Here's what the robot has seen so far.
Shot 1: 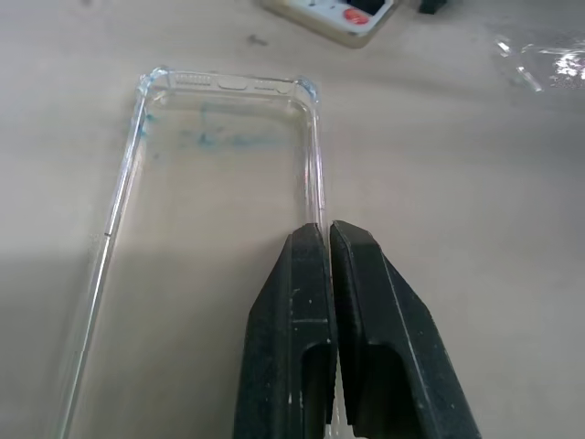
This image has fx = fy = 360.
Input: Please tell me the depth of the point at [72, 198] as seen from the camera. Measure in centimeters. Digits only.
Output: 10.3
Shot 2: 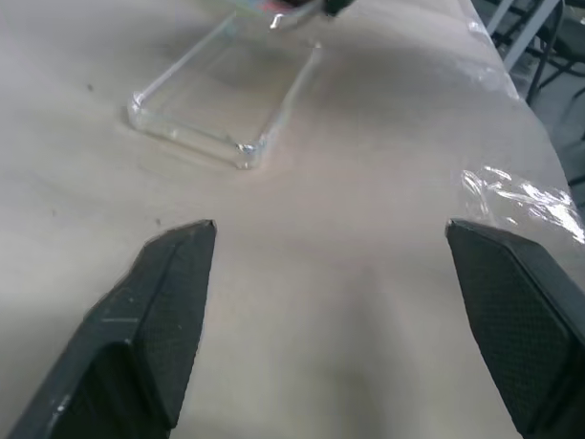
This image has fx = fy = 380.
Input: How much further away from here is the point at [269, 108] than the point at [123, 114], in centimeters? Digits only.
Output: 2.6
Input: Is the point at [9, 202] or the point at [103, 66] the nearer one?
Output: point at [9, 202]
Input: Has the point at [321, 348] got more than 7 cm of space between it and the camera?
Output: Yes
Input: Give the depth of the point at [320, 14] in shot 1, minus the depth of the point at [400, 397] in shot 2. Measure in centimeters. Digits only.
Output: 4.7
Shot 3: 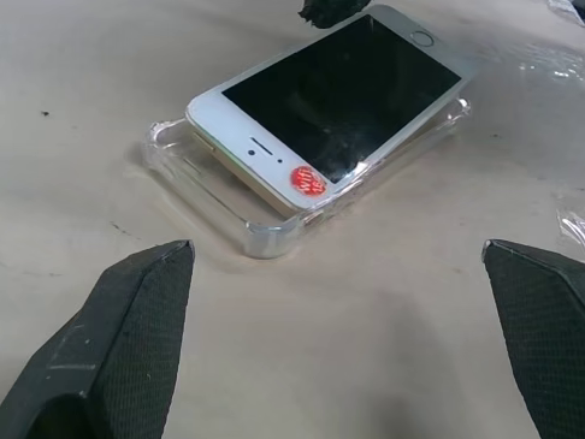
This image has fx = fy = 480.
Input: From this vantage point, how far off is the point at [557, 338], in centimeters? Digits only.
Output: 7.3
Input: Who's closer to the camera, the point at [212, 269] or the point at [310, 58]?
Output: point at [212, 269]
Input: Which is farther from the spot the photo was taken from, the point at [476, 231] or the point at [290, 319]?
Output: point at [476, 231]
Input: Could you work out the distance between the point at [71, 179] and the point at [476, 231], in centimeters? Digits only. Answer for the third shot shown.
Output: 12.5
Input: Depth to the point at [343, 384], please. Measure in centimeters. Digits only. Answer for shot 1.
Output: 6.6
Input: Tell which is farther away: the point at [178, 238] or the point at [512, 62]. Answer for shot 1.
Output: point at [512, 62]
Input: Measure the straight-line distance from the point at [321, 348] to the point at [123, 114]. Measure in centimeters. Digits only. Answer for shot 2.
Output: 12.2
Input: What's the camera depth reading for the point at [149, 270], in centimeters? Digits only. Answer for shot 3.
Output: 7.8
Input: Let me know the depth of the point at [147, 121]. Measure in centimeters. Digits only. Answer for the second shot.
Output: 15.5
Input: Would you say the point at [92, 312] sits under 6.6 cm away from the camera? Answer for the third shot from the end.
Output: No
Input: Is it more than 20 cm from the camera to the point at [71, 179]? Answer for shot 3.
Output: No
